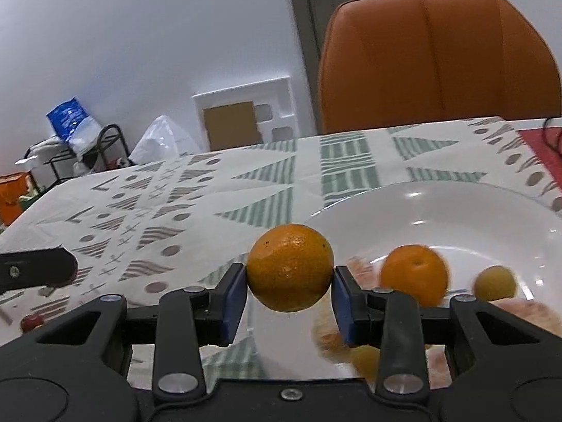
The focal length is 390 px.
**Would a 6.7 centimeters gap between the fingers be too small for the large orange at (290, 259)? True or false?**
False

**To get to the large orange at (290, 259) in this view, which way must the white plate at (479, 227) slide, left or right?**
Left

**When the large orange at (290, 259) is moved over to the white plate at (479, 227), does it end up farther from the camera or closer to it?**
Farther

